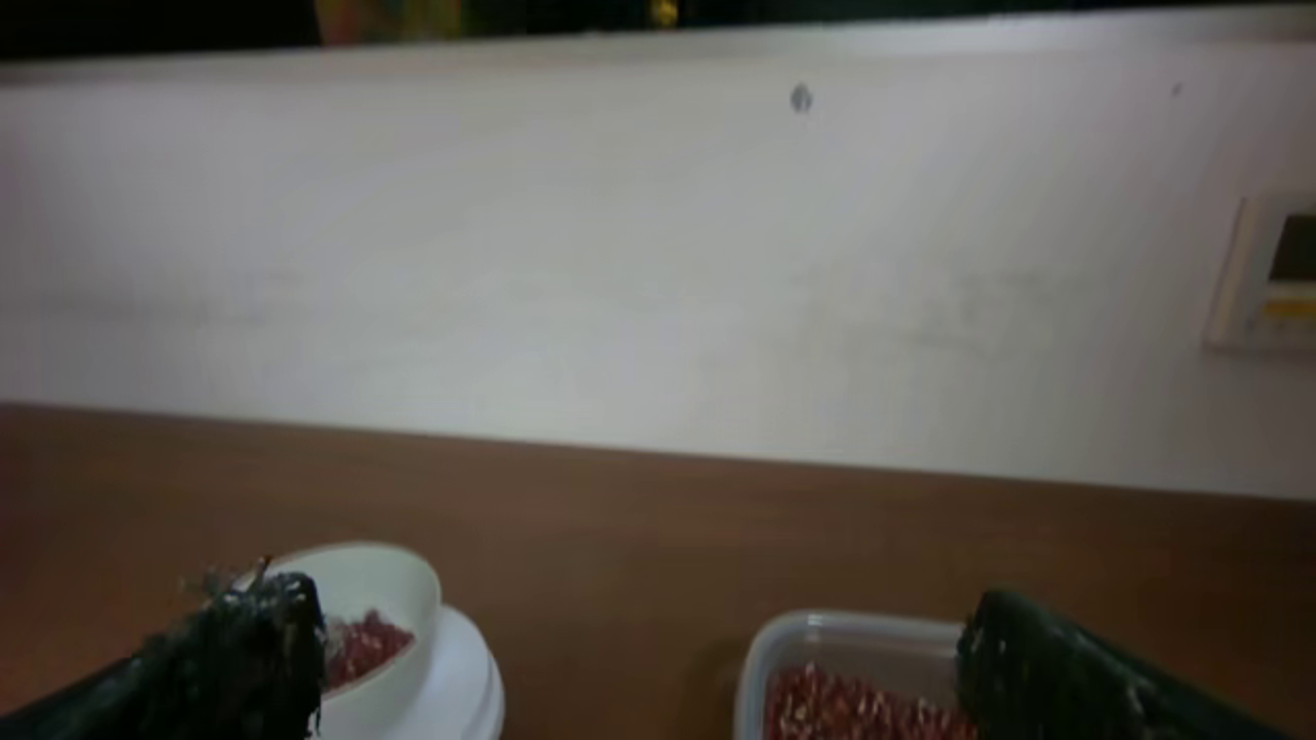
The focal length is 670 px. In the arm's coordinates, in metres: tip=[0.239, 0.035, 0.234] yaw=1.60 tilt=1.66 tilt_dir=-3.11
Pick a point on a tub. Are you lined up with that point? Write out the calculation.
Tub: at (854, 669)
Where the gripper would land, going straight down: below the picture
Error right in the picture ≈ 0.096 m
Error up in the picture ≈ 0.189 m
Picture right, in the arm's axes = (cos(yaw), sin(yaw)) = (cos(1.60), sin(1.60)) = (-0.029, 1.000)
Picture up, in the arm's axes = (-sin(yaw), cos(yaw)) = (-1.000, -0.029)
Move = error right × picture right + error up × picture up = 0.096 × (-0.029, 1.000) + 0.189 × (-1.000, -0.029) = (-0.192, 0.091) m
Goal = tip + move = (0.239, 0.035) + (-0.192, 0.091) = (0.047, 0.126) m
Length of the move = √((-0.192)² + 0.091²) = 0.212 m
Lined up (within 0.02 m)? 0.212 ≥ 0.02, so no
